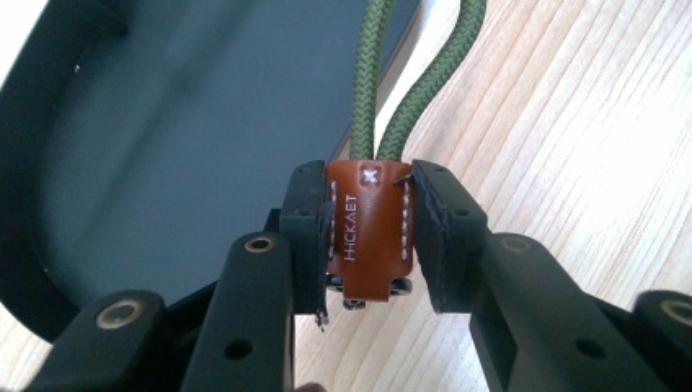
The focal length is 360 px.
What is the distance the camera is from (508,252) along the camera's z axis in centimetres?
7.3

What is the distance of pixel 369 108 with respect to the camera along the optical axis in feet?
0.33

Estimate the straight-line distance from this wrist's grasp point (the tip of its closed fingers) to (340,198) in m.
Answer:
0.01

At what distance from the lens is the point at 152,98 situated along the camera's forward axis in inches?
7.74

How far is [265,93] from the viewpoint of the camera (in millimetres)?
194

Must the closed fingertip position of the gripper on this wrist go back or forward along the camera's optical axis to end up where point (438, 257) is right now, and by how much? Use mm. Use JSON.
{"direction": "back", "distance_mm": 26}

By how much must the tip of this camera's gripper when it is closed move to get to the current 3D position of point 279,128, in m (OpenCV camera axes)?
(-0.041, -0.033, 0.086)

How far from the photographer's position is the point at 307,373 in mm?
195

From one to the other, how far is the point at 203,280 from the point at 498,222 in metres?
0.17

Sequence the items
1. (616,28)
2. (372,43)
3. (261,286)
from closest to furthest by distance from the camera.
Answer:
1. (261,286)
2. (372,43)
3. (616,28)

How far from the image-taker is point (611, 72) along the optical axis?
18.4cm

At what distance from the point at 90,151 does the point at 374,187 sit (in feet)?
0.61

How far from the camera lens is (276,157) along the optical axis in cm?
19.5

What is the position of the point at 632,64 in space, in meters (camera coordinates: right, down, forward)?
(0.149, -0.069, 0.184)

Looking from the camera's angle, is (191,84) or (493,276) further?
(191,84)

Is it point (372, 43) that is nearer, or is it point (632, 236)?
point (372, 43)

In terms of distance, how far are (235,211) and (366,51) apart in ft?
0.42

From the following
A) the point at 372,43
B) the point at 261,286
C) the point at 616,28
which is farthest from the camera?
the point at 616,28

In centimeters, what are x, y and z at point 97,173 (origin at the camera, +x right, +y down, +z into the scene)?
(-14.1, -1.3, 19.9)

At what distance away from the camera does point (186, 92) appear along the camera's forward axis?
196 millimetres

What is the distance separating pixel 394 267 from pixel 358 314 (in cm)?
10.7

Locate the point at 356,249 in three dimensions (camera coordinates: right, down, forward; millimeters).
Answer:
(3, 14, 96)

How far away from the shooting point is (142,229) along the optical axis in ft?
0.65

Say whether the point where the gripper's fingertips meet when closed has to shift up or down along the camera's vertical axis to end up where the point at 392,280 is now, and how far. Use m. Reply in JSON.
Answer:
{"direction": "down", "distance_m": 0.028}

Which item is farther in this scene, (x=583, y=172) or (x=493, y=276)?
(x=583, y=172)

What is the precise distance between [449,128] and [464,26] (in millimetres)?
94

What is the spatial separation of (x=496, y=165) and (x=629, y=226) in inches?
2.99
